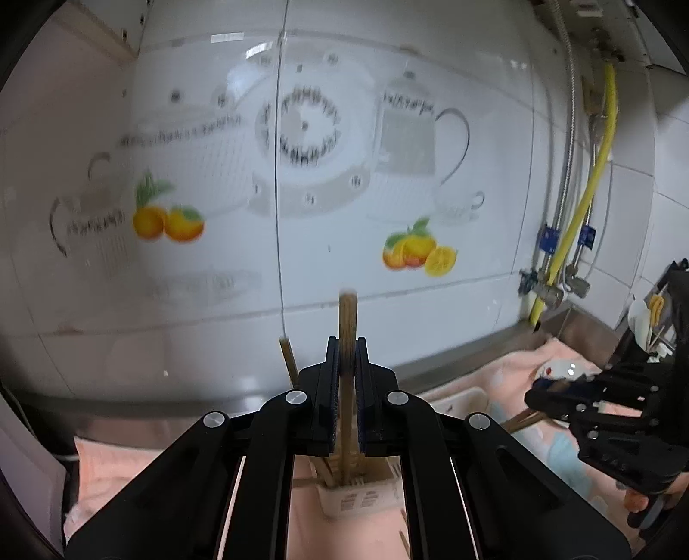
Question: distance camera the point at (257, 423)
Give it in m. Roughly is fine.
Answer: About 0.07 m

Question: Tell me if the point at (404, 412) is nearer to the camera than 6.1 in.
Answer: Yes

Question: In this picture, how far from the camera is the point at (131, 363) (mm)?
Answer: About 205 mm

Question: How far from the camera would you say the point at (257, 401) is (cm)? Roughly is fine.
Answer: About 27 cm

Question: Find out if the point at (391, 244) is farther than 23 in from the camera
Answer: No

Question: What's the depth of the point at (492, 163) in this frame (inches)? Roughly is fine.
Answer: About 10 in

